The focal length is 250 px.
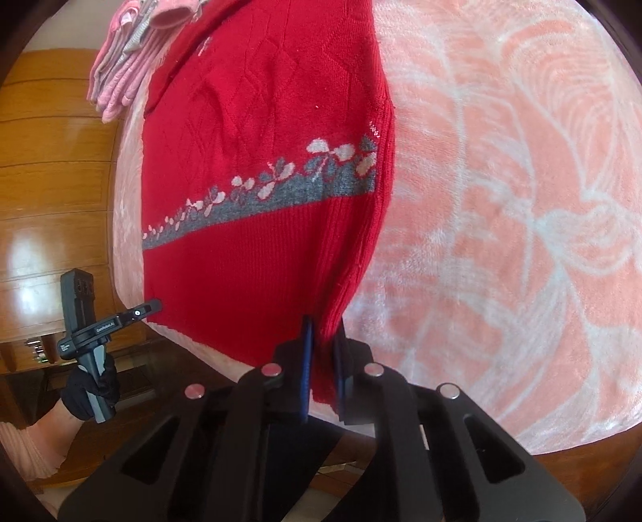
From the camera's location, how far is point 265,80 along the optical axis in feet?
0.48

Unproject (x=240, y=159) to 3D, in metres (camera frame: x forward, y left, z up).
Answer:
(0.164, 0.060, 0.077)

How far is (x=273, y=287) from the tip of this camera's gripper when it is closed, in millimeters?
43

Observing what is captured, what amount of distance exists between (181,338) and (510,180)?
33.0 centimetres

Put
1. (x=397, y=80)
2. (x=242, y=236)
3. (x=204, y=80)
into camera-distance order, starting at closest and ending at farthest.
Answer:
(x=397, y=80) < (x=242, y=236) < (x=204, y=80)

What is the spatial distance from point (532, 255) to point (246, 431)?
0.389 feet

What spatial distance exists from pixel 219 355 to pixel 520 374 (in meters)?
0.22

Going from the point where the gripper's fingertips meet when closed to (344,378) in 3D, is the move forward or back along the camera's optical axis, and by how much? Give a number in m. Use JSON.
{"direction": "back", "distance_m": 0.053}

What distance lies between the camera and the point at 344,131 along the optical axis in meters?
0.11

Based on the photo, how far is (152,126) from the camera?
28.6 centimetres

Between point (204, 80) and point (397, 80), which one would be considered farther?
point (204, 80)

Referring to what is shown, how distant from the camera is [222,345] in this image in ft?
0.61

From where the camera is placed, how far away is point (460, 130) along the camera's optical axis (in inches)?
3.37

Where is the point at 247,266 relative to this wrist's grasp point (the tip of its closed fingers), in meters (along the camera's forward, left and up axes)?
(0.034, 0.052, 0.035)

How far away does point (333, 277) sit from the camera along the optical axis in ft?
0.40

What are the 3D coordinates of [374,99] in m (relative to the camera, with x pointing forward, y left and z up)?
(0.101, -0.026, 0.082)

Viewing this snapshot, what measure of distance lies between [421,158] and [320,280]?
0.08 metres

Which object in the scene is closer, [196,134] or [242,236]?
[242,236]

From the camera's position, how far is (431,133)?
0.09m

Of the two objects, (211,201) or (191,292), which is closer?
(211,201)

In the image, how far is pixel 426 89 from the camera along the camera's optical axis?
90 mm

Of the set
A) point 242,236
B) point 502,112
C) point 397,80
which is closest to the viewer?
point 502,112

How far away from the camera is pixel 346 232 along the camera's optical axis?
0.387 feet

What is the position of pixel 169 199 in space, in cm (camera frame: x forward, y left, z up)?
(24.4, 18.2, 7.6)

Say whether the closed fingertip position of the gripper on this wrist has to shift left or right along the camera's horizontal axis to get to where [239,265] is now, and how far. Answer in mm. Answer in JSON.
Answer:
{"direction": "left", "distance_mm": 60}

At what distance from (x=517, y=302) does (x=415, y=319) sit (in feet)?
0.16

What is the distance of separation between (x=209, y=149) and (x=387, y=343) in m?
0.21
